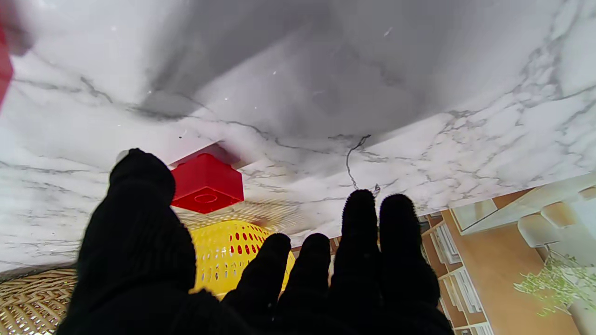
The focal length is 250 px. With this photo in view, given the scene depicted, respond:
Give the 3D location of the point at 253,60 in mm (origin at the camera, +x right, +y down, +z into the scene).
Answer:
(-14, -43, 94)

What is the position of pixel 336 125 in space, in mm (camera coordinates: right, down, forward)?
(24, -29, 139)

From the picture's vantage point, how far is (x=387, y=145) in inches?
6.70

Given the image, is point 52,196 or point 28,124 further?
point 52,196

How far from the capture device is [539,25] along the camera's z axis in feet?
0.327

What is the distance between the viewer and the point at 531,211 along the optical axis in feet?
2.095

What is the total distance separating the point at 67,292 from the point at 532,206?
0.946m

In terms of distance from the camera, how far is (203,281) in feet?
0.669

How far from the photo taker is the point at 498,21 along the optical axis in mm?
95

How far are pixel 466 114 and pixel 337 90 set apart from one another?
0.295ft

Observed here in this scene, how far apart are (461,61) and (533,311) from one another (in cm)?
74.1

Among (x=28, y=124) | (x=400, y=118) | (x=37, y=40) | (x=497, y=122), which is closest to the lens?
(x=37, y=40)

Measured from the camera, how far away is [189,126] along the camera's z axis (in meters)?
0.121

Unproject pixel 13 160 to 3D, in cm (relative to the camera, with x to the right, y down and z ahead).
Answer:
(-13.6, -0.8, 12.1)

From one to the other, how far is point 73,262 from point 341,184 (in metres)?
0.342

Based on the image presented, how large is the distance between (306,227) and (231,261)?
146mm

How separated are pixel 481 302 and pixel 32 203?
823mm

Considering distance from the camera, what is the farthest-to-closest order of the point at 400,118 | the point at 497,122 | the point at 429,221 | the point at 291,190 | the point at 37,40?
1. the point at 429,221
2. the point at 291,190
3. the point at 497,122
4. the point at 400,118
5. the point at 37,40

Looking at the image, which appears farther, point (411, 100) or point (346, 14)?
point (411, 100)

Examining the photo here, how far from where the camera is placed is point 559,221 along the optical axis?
0.600m

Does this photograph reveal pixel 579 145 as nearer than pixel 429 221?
Yes

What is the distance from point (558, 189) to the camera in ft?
2.030

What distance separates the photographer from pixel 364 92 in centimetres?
11.9
